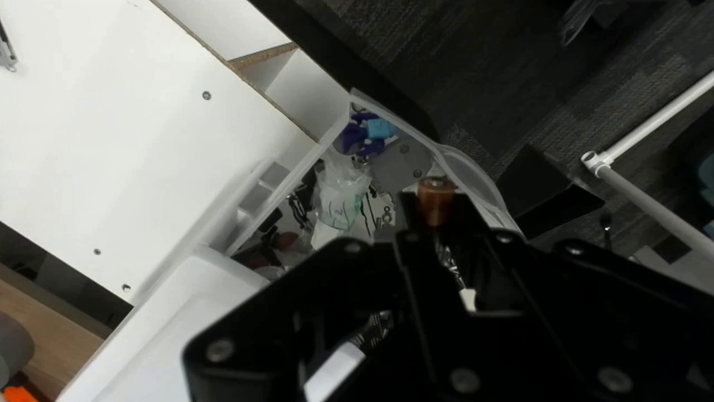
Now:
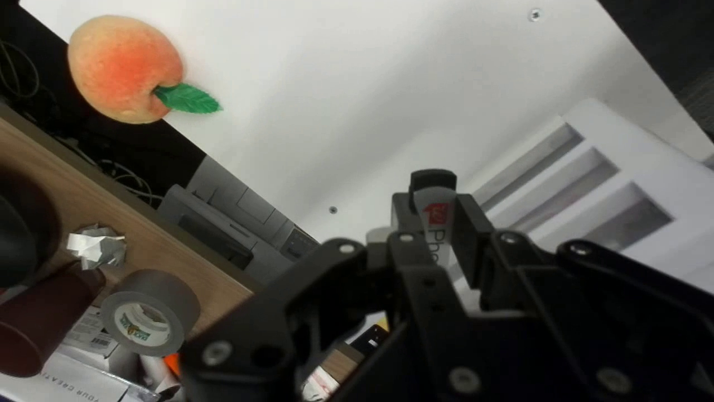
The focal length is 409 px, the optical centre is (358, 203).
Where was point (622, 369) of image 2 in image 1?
on the gripper
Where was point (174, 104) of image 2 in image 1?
out of view
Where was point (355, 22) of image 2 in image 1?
[72, 100]
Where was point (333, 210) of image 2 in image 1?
[98, 251]
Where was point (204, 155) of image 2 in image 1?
hidden
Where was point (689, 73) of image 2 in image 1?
[540, 110]
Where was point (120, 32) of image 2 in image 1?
out of view
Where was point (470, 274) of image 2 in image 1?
on the gripper
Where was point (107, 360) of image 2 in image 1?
out of view
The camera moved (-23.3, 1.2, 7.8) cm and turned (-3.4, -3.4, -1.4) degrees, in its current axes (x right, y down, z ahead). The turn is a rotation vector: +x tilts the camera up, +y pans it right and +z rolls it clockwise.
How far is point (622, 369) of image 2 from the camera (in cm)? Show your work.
In image 1: it moves with the camera, so can't triangulate
Depth by eye ≈ 7.0 cm
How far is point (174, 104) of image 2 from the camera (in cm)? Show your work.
In image 1: out of view, so can't triangulate
Depth by eye ≈ 31.9 cm
